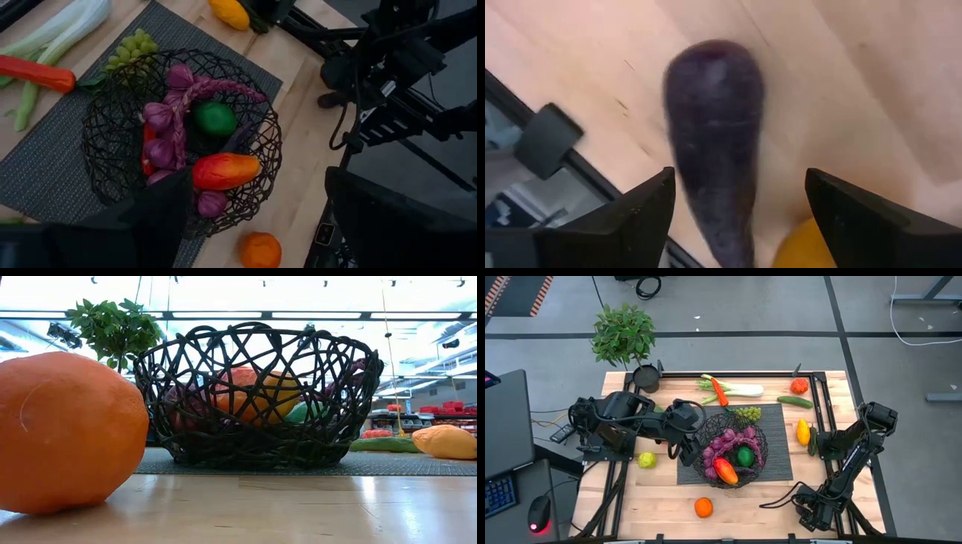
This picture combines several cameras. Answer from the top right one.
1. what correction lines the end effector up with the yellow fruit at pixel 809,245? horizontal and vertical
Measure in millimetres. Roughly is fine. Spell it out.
Right by twenty-eight millimetres, down by twenty-five millimetres
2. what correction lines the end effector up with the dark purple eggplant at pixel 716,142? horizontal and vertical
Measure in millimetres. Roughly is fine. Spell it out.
Left by twelve millimetres, up by twenty-two millimetres
